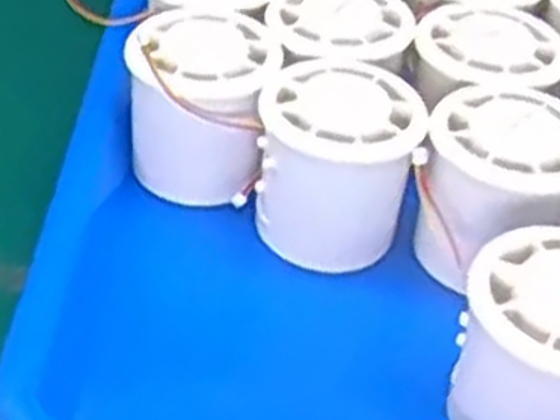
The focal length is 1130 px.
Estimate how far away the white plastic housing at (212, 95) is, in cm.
42.8
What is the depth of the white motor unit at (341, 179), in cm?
40.5
